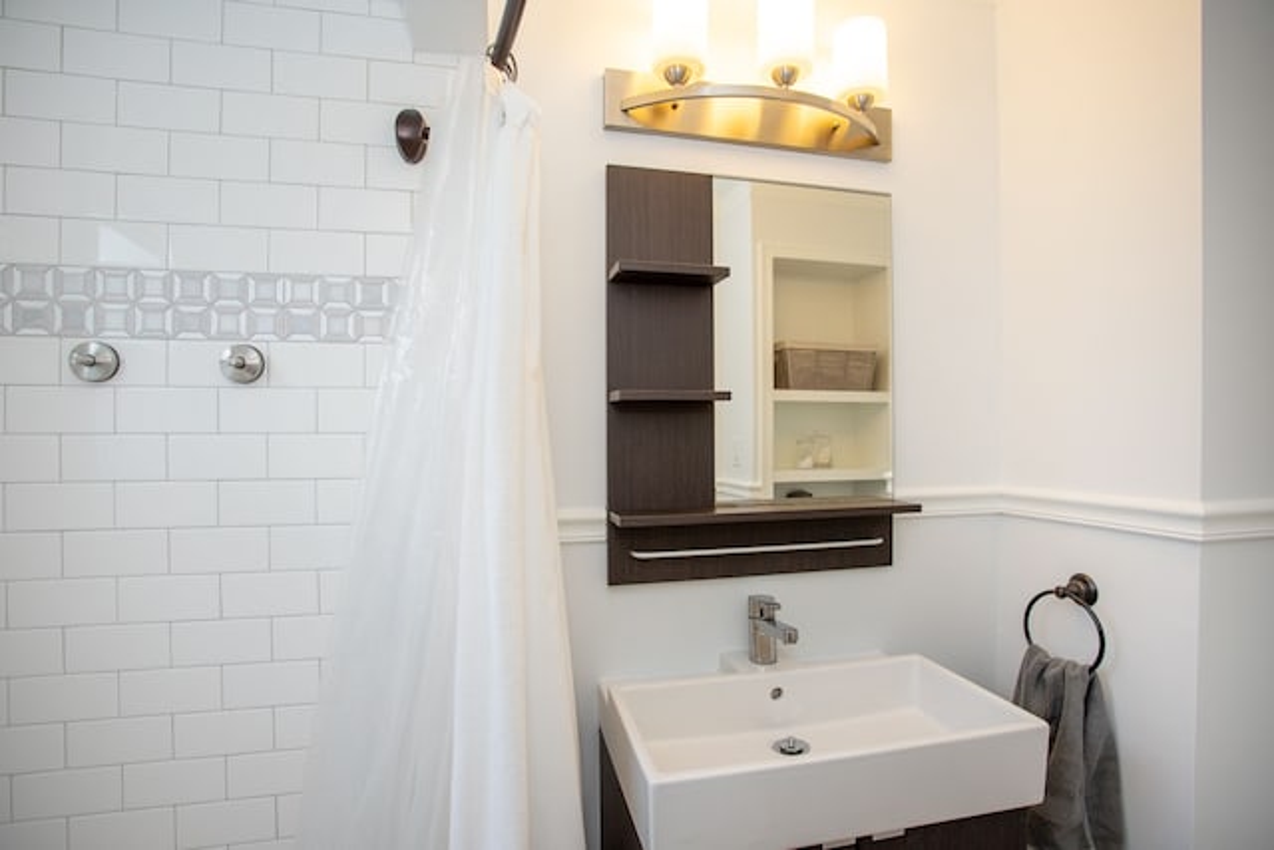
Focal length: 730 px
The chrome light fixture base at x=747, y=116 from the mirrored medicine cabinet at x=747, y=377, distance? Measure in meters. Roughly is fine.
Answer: 0.5 metres
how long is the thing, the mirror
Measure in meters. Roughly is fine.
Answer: 0.5 metres
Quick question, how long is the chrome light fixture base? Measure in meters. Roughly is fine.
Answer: 0.5 metres
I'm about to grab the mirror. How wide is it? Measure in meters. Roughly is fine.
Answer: 0.3 metres
